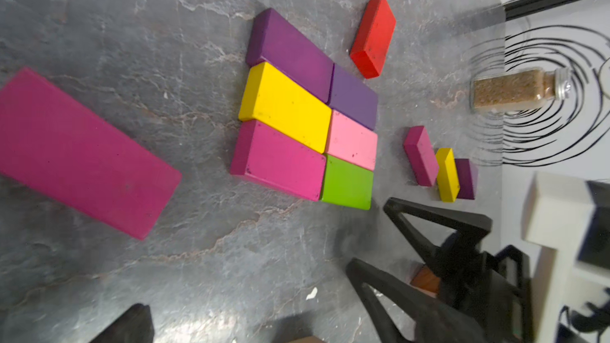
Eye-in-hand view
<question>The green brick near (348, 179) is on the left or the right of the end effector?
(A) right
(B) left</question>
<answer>(A) right</answer>
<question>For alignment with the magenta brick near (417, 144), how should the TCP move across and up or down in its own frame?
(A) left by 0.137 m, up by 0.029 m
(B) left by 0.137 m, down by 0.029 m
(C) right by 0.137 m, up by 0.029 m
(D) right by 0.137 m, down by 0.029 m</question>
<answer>(D) right by 0.137 m, down by 0.029 m</answer>
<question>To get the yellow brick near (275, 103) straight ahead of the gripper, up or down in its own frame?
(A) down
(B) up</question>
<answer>(B) up</answer>
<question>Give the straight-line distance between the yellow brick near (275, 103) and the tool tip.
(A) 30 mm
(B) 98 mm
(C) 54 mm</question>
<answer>(B) 98 mm</answer>
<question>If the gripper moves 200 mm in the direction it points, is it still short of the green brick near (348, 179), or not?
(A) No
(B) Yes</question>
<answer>(A) No</answer>
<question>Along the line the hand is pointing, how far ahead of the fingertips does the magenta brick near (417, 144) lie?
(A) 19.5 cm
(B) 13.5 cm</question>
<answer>(A) 19.5 cm</answer>
